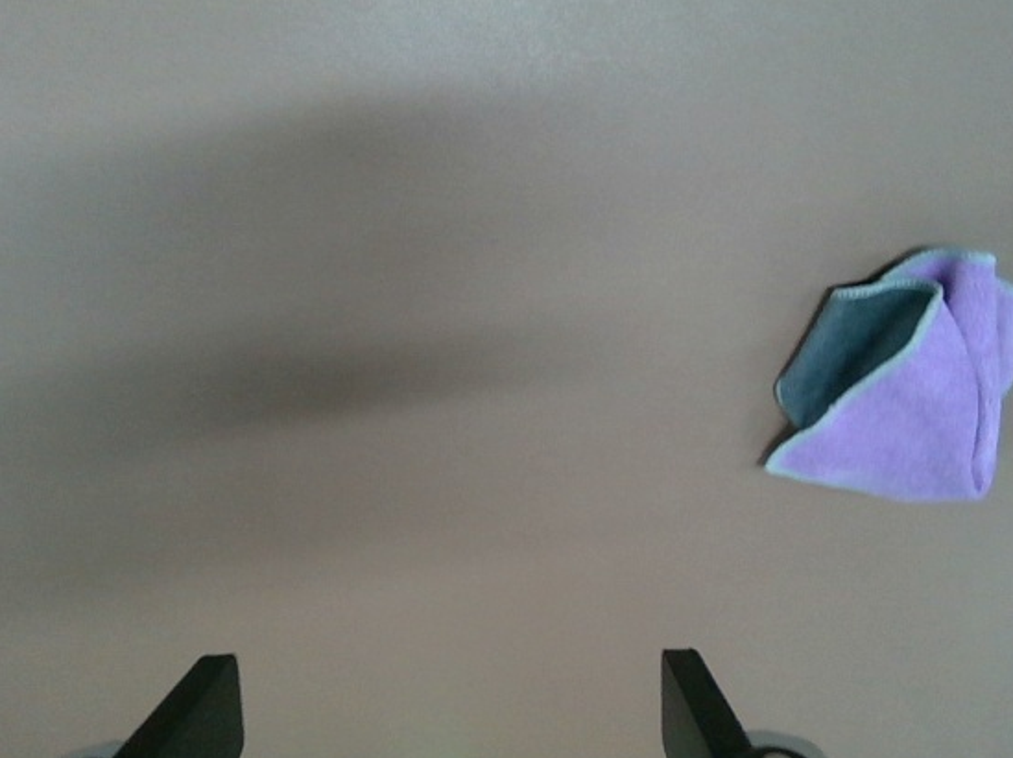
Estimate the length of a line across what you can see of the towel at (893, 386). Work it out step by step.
True size ≈ 14.7 cm
Opposite edges: (872, 493), (921, 249)
Size in the image = √((921 - 872)² + (493 - 249)²) = 249 px
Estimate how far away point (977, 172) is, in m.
0.376
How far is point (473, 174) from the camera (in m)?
0.356
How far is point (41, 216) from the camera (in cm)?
34.8
